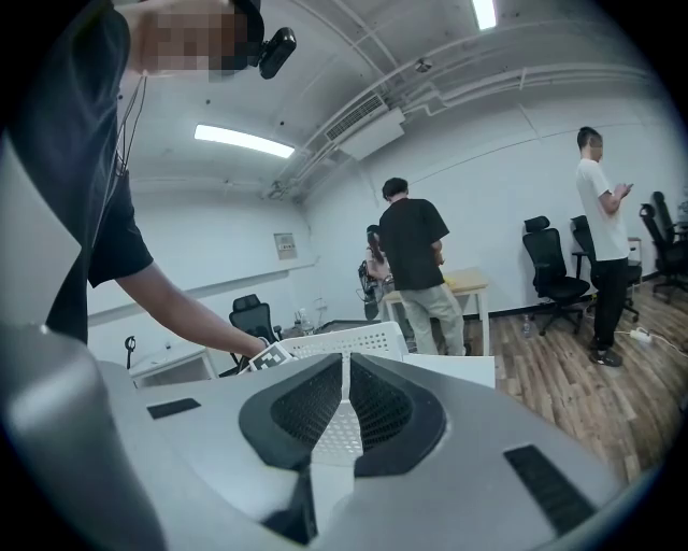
| the spot at pixel [450, 341] observed depth | 3.7 feet |
| 3D dist the spot at pixel [332, 263] to the spot at pixel [328, 160] | 6.6 feet |
| camera-to-spot at pixel [448, 345] distance | 3.8 feet |
| the spot at pixel [319, 269] depth (from camera) | 12.1 feet |
| the spot at pixel [215, 188]–the spot at pixel [319, 269] distance | 8.7 feet |
